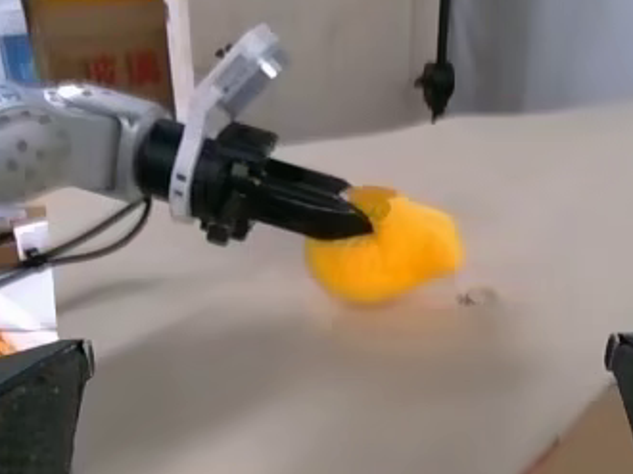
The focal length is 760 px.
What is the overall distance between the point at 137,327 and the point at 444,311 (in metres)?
0.190

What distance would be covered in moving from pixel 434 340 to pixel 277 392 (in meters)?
0.102

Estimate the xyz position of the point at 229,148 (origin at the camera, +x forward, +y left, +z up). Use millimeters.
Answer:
(440, 51, 50)

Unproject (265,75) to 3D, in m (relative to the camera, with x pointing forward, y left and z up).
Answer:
(0.438, 0.030, 0.091)

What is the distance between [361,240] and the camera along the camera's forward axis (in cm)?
44.5

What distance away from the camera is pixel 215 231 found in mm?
452

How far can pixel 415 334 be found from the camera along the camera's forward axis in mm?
448

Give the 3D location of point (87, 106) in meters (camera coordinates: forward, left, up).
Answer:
(0.442, 0.133, 0.075)

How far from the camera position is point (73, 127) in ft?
1.425

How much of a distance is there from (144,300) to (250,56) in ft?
0.562

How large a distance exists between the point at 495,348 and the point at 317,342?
104 mm

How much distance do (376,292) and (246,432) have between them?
0.129 m

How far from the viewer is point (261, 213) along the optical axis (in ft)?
1.442

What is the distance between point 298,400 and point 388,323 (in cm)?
9.2

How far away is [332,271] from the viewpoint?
17.94 inches

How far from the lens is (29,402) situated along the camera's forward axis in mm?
79

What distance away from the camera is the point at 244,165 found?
43.6cm

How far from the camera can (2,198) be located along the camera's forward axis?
1.392 ft
